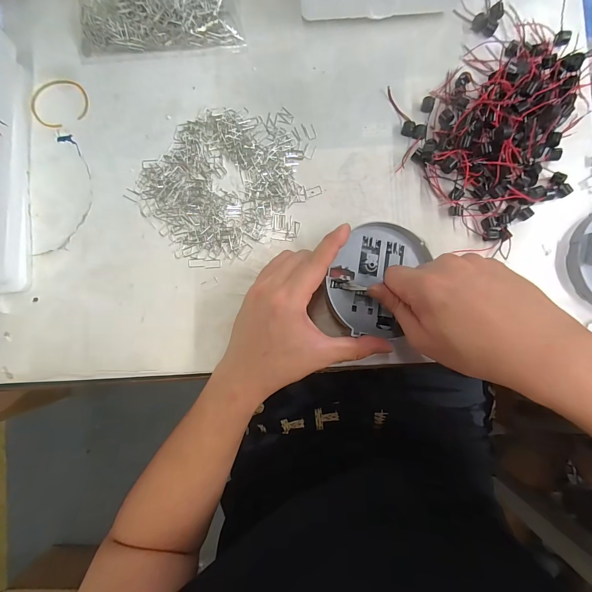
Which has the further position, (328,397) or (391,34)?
(328,397)

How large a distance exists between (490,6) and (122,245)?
0.441 m

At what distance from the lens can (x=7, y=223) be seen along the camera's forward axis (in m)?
0.289

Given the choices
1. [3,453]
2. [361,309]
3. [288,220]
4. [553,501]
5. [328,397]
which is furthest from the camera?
[3,453]

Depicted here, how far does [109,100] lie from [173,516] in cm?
40.9

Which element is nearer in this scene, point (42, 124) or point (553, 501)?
point (42, 124)

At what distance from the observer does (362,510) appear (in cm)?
35.0

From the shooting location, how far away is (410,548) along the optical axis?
0.328 m

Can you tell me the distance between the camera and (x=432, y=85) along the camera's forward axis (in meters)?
0.311

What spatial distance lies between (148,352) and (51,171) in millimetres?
211

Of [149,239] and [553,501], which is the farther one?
[553,501]

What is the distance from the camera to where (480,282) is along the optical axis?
0.202 metres

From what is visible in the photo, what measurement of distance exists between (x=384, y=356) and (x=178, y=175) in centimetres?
27.2

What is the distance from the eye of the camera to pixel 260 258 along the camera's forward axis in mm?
308

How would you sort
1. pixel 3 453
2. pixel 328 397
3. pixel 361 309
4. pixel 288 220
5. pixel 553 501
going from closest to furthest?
pixel 361 309
pixel 288 220
pixel 328 397
pixel 553 501
pixel 3 453

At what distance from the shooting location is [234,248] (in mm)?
308

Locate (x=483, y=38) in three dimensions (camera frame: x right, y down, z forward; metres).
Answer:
(0.186, -0.256, 0.305)

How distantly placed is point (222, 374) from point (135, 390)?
102.2 cm

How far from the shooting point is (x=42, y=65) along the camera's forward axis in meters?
0.318

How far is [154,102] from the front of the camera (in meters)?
0.315

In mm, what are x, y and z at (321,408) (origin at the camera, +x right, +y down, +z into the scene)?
(34, 150, 412)

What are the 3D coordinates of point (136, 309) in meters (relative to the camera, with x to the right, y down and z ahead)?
(-0.158, 0.013, 0.304)

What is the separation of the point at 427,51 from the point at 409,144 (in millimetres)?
100
